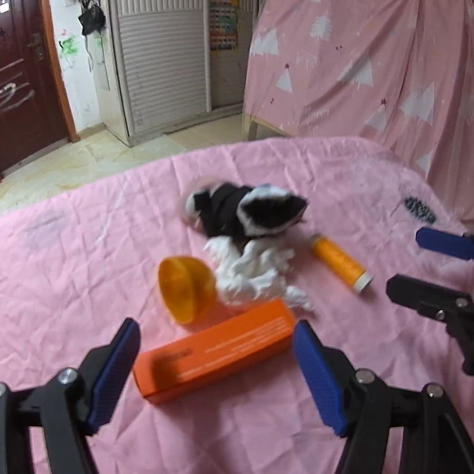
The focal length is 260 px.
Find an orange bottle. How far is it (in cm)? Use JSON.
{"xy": [340, 261], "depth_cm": 17.9}
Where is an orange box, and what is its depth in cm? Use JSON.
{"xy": [213, 354], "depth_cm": 12.7}
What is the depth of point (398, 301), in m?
0.125
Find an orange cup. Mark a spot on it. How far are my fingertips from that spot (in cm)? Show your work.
Where the fingertips would meet: pixel (215, 329), depth ≈ 13.1 cm
Orange cup: pixel (186, 287), depth ≈ 14.4 cm
Forward = object depth − fingertip depth = 14.4 − 13.1 = 1.3 cm
Right of the fingertips ≈ -1.6 cm
Down from the fingertips ≈ -2.0 cm
Distance = √(forward² + right² + down²) = √(1.3² + (-1.6)² + (-2.0)²) = 2.9 cm
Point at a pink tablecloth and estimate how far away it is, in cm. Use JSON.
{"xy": [50, 263], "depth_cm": 19.1}
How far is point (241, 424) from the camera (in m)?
0.123
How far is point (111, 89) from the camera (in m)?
1.497
